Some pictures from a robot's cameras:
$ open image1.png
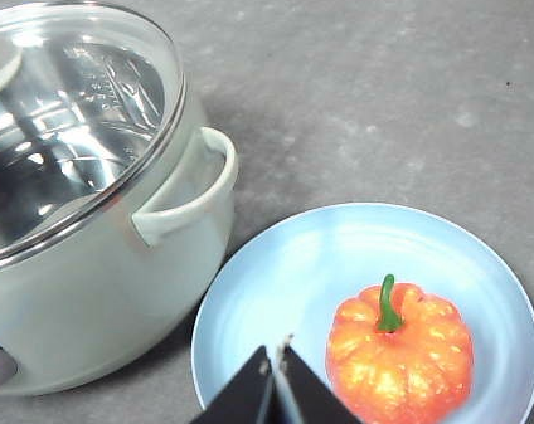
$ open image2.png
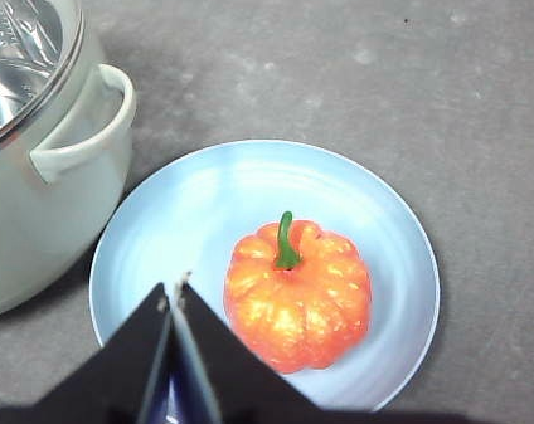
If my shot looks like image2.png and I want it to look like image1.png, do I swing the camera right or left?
Left
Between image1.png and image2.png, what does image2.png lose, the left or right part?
Left
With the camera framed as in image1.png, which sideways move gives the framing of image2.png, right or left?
Right
